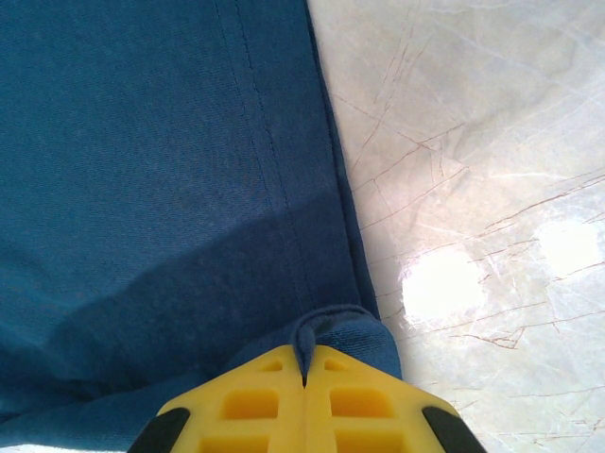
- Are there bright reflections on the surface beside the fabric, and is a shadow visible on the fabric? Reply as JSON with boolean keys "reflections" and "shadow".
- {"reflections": true, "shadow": true}
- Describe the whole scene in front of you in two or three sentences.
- A dark blue piece of fabric with a stitched hem lies on a shiny, pale surface marked with thin brownish, crack-like lines. My yellow gripper fingers are at the bottom of the view, pinching a fold of the fabric. Bright light reflects off the surface on the right, and a shadow falls across the cloth.
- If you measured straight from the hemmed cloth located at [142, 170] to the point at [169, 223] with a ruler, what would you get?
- 23 mm
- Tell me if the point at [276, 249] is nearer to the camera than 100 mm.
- no
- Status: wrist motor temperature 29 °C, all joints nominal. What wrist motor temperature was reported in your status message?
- 29 °C
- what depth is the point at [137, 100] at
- 131 mm
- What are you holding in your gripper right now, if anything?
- A fold of dark blue fabric
